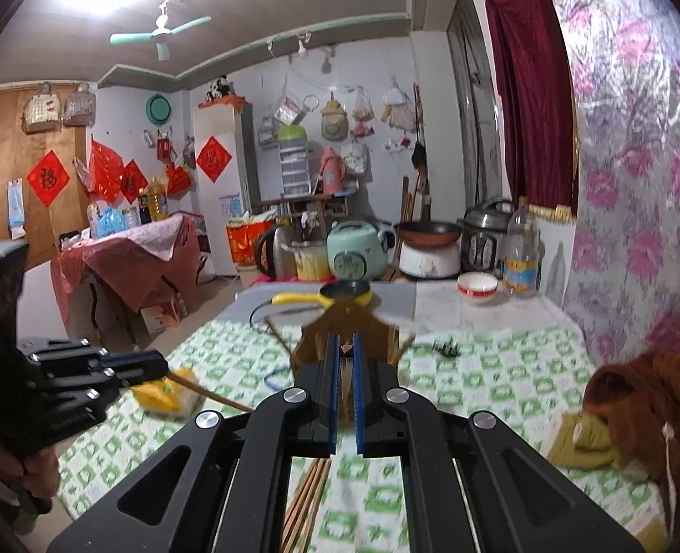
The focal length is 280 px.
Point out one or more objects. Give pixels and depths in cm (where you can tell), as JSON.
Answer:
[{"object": "yellow packet", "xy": [164, 395], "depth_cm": 39.3}, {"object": "bottle", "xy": [522, 255], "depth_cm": 67.3}, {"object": "wooden utensil holder", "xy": [347, 329]}, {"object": "red-rimmed bowl", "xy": [477, 287], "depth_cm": 69.6}, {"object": "brown plush toy", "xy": [642, 411]}, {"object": "yellow pan", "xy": [333, 294]}]

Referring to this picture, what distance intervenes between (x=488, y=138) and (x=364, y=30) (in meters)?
1.414

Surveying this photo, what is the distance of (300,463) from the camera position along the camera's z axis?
331 millimetres

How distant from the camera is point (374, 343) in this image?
388mm

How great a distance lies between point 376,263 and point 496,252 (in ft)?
1.367

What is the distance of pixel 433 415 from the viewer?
2.81 inches

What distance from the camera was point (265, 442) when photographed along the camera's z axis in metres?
0.064

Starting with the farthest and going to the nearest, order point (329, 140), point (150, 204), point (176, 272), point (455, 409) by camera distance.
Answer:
point (329, 140) > point (176, 272) > point (150, 204) > point (455, 409)

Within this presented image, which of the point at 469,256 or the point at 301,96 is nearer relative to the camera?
the point at 469,256

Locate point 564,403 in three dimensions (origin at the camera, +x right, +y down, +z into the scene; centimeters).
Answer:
(37.3, 21.8, 32.0)

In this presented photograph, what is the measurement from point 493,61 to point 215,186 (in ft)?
7.886

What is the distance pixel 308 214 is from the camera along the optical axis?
2098mm

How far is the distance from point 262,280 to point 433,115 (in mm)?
1861

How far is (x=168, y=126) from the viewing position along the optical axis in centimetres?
235.1

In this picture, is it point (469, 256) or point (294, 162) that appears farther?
point (294, 162)

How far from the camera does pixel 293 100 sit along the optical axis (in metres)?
2.236

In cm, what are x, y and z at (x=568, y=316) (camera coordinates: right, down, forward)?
(64.0, 11.7, 58.9)

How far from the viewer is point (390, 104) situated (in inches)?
81.13
